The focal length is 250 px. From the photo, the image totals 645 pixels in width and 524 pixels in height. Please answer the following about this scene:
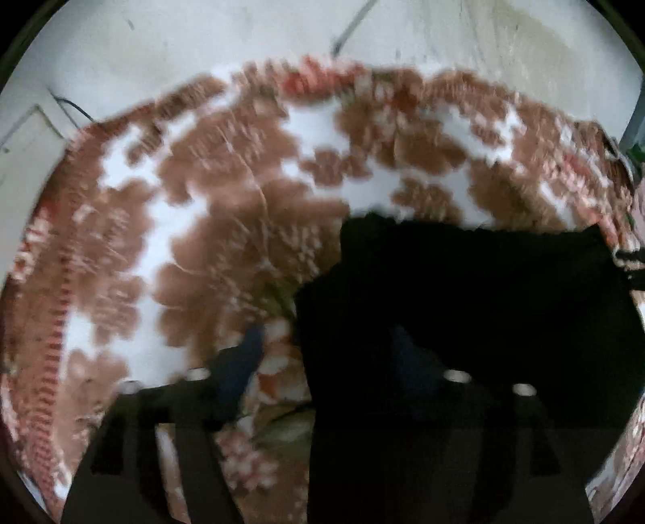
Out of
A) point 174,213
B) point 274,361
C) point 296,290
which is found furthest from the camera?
point 174,213

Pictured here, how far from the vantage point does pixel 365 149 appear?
1.003ft

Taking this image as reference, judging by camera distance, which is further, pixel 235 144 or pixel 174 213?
pixel 235 144

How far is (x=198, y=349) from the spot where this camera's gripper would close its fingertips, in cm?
11.9

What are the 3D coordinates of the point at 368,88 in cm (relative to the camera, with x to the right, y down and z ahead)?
(7.4, -31.2, 34.9)

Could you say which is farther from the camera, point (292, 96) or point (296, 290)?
point (292, 96)

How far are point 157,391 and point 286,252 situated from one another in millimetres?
170

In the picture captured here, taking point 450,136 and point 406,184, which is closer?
point 406,184

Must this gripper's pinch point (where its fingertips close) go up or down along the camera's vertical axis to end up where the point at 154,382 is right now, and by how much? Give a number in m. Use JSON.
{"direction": "down", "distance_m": 0.066}

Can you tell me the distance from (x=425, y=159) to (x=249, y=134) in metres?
0.25

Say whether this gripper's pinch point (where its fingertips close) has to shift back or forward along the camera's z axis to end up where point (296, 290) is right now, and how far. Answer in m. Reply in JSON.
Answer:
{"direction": "forward", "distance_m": 0.071}

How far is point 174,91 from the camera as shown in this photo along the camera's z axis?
344mm

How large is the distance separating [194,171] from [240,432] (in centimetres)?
29.5

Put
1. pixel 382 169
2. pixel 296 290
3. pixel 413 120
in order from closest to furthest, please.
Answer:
pixel 296 290 → pixel 382 169 → pixel 413 120

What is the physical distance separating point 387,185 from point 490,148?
0.26 meters

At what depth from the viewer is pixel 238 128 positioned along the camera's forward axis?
0.992ft

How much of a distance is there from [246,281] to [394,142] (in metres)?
0.27

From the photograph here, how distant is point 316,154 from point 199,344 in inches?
9.97

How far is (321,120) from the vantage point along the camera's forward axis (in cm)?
31.3

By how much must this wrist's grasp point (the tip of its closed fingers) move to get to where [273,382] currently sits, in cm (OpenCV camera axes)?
(-3.9, 5.2, 3.5)

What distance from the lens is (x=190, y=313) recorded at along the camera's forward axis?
189 millimetres

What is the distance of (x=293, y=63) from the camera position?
36.8cm

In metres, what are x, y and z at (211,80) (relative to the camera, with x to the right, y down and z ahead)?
(-0.233, -0.372, 0.352)

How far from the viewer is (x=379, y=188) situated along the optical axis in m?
0.27

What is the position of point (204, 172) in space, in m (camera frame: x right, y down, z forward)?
(-0.155, -0.118, 0.269)

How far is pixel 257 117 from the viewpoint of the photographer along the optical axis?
0.31 meters

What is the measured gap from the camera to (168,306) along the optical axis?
191mm
